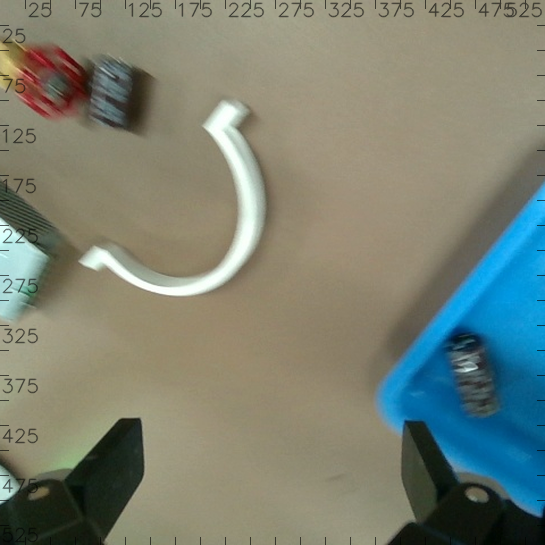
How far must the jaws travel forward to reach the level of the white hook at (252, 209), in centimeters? 17.8 cm
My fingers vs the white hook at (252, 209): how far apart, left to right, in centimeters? Left: 2.6 cm
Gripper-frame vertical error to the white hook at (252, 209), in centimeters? Up: 9.8 cm
